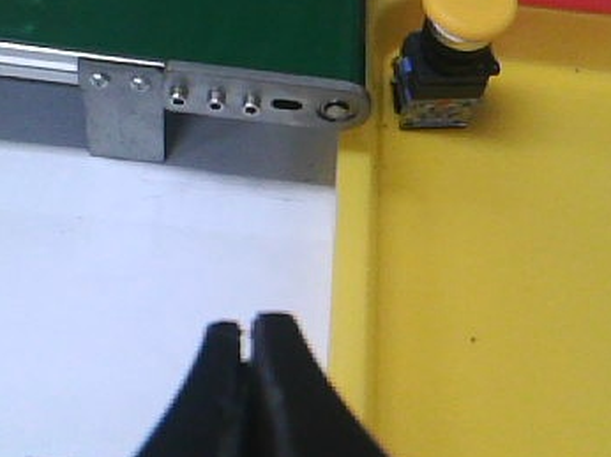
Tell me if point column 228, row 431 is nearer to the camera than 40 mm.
no
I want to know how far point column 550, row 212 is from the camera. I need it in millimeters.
394
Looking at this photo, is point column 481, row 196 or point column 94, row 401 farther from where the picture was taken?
point column 481, row 196
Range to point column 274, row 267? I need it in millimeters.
367
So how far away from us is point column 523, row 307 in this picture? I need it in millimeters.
371
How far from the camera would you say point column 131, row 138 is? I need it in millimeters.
366
